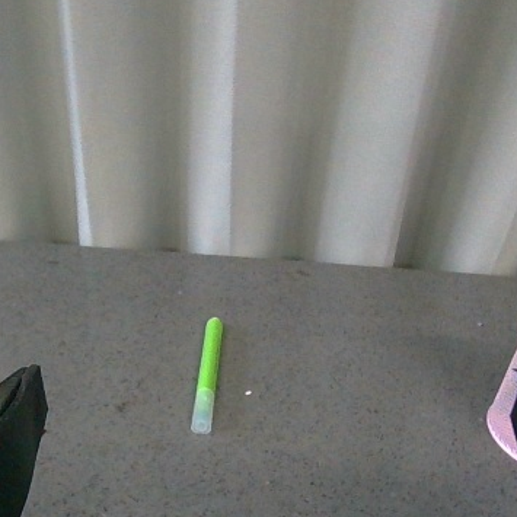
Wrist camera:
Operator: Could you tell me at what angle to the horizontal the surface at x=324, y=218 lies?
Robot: about 86 degrees
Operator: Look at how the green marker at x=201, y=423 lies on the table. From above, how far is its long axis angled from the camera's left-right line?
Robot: about 89 degrees
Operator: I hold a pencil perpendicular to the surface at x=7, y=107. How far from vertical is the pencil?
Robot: about 85 degrees
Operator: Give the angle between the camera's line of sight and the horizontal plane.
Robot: about 29 degrees
